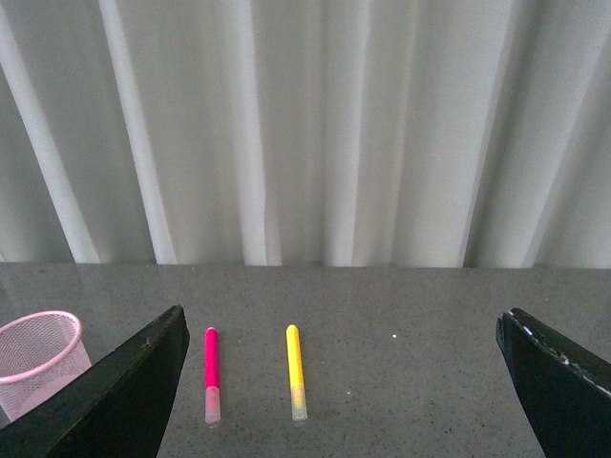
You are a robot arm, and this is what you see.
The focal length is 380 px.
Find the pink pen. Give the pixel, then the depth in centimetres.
(211,375), 44 centimeters
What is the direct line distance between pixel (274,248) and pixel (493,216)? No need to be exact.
The distance is about 37 centimeters.
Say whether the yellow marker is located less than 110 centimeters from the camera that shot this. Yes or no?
Yes
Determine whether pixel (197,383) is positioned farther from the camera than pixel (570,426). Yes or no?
Yes
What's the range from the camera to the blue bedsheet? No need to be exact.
This image doesn't seem to have a blue bedsheet in it.
